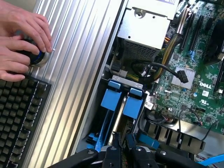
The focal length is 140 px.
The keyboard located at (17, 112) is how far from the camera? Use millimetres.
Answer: Somewhere near 336 mm.
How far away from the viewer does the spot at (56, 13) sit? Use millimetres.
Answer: About 388 mm from the camera.
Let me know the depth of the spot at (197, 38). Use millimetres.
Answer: 324 mm from the camera.
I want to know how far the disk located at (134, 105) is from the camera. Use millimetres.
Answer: It's about 191 mm away.
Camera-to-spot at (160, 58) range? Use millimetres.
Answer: Estimated at 313 mm.
